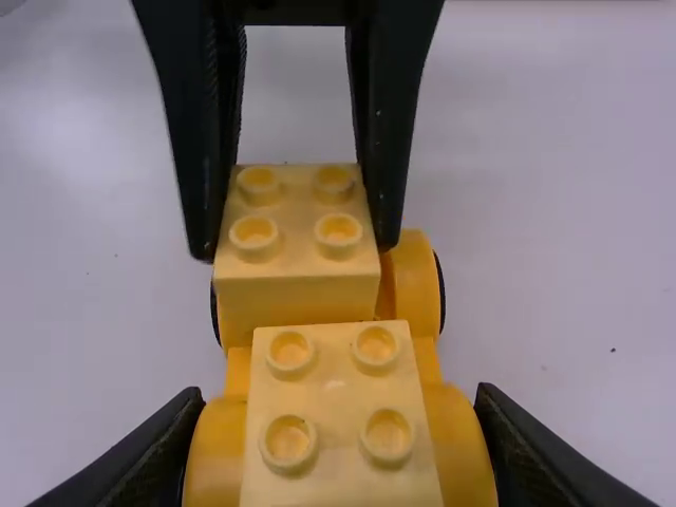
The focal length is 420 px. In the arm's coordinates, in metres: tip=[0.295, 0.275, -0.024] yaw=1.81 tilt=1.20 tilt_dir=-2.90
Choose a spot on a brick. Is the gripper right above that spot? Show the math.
Brick: pixel (298, 239)
Going straight down, the gripper lands at: (342, 410)
Gap right in the picture ~ -0.008 m
Gap up in the picture ~ 0.022 m
Picture right, in the arm's axes = (cos(yaw), sin(yaw)) = (cos(1.81), sin(1.81)) = (-0.237, 0.972)
Picture up, in the arm's axes = (-sin(yaw), cos(yaw)) = (-0.972, -0.237)
Move = gap right * picture right + gap up * picture up = -0.008 * (-0.237, 0.972) + 0.022 * (-0.972, -0.237) = (-0.019, -0.013) m
New position = tip + move = (0.295, 0.275) + (-0.019, -0.013) = (0.276, 0.262) m
Length of the move = sqrt((-0.019)**2 + (-0.013)**2) = 0.023 m
Lined up (within 0.02 m)? 0.023 >= 0.02, so no
